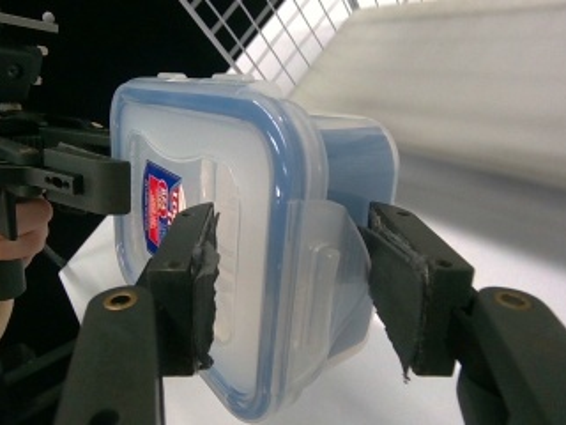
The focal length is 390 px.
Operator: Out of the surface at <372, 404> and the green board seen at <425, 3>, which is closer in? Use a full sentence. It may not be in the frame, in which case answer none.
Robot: none
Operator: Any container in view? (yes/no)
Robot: yes
